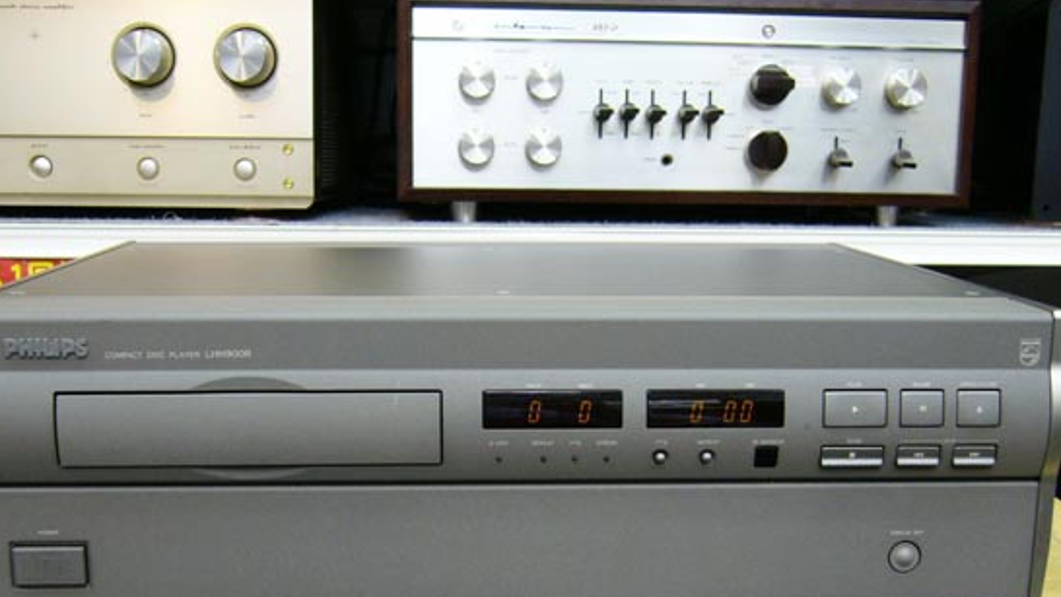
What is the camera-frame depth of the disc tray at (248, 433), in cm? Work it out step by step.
Edges: (54, 428), (443, 428)
True size parallel to the image plane ≈ 16.1 cm
Apparent size = 443 - 54 = 389 px
Focal length ≈ 1260 px
Depth = focal length × true size / apparent size = 1260 × 16.1 / 389 = 52.1 cm
